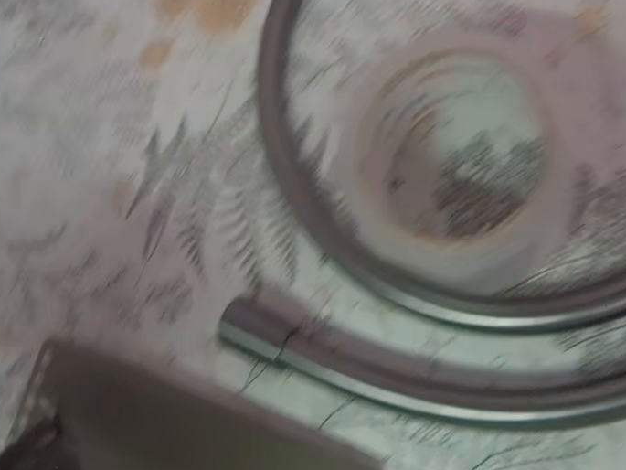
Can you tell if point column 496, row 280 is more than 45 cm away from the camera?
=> No.
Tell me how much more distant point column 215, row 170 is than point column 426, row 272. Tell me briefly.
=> Estimated 6.3 cm.
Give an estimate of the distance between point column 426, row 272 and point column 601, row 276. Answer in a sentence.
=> It's about 7.6 cm.
